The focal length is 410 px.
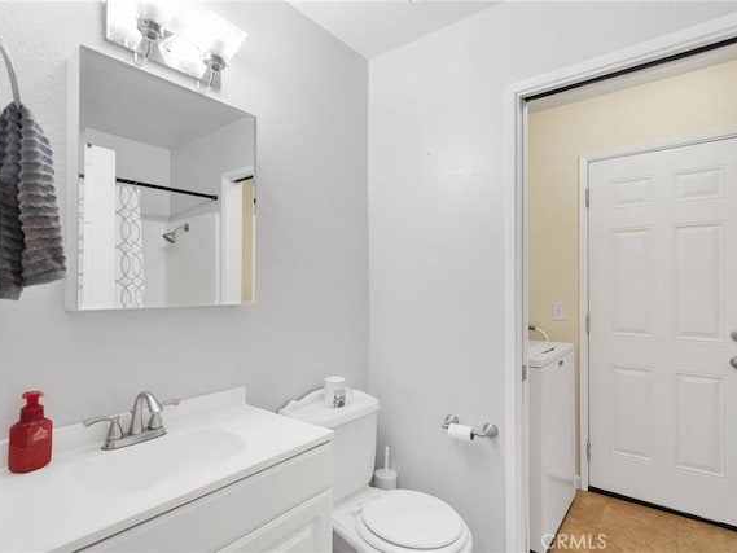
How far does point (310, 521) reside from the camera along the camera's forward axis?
1157 mm

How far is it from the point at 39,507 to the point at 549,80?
1907mm

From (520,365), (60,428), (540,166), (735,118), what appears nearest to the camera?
(60,428)

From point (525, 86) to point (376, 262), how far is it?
3.22 ft

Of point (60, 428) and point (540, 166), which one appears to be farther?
point (540, 166)

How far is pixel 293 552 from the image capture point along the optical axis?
43.5 inches

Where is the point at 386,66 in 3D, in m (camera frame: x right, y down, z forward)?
(0.09, -1.02, 1.99)

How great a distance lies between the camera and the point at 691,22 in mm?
1272

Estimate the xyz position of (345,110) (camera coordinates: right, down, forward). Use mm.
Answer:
(-108, -778, 1932)

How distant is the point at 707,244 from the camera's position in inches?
84.0

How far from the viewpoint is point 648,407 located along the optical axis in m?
2.30

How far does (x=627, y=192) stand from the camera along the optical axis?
2385mm

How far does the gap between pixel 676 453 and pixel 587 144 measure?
1849 millimetres

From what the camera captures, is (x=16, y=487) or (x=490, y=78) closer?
(x=16, y=487)

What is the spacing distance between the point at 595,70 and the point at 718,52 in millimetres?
347

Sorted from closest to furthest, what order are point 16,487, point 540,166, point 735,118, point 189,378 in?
point 16,487 → point 189,378 → point 735,118 → point 540,166

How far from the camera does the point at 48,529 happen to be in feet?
2.45

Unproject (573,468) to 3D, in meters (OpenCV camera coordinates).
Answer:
(1.17, 1.10, 2.33)

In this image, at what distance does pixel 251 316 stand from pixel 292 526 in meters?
0.71

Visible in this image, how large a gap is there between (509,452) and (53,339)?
5.06 feet

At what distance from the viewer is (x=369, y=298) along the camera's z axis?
2043mm

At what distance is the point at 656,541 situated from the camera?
1.99 metres

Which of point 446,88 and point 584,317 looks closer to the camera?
point 446,88
